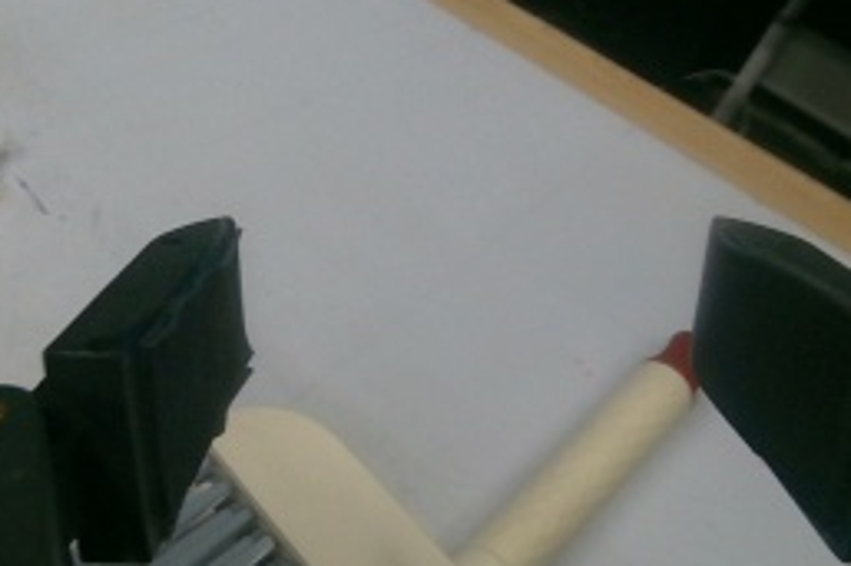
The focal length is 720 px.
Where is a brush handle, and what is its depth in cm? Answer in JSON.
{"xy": [528, 534], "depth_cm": 22.1}
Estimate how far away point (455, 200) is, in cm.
33.3
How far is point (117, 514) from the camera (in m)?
0.070
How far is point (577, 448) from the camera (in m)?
0.247
